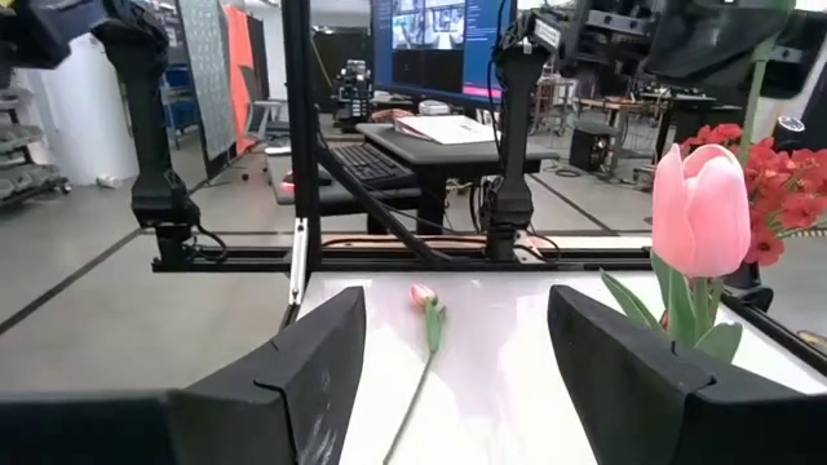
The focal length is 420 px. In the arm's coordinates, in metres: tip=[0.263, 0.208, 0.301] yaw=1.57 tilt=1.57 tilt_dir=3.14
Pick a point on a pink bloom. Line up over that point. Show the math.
Pink bloom: pixel (702, 237)
Spot straight below the gripper: below the image
Offset right in the image ≈ 0.085 m
Offset up in the image ≈ 0.036 m
Image right, in the arm's axes = (cos(yaw), sin(yaw)) = (cos(1.57), sin(1.57)) = (0.001, 1.000)
Image up, in the arm's axes = (-sin(yaw), cos(yaw)) = (-1.000, 0.001)
Move = offset right * image right + offset up * image up = 0.085 * (0.001, 1.000) + 0.036 * (-1.000, 0.001) = (-0.036, 0.085) m
Target = tip + move = (0.263, 0.208) + (-0.036, 0.085) = (0.227, 0.293) m
Length of the move = sqrt((-0.036)^2 + 0.085^2) = 0.092 m
Lined up already (within 0.02 m)? 0.092 >= 0.02, so no
